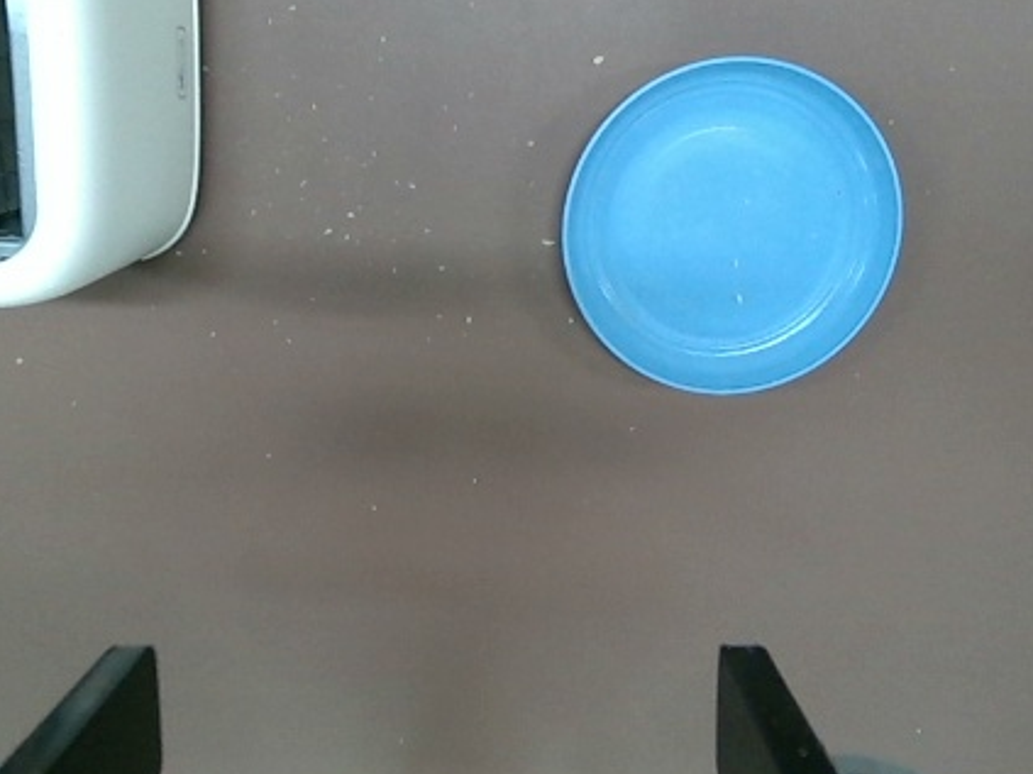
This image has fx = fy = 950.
With the gripper opened to 0.1 m, will the blue plate fit between the fingers? Return a boolean.
false
How much distance separates the camera from the blue plate?
0.563 m
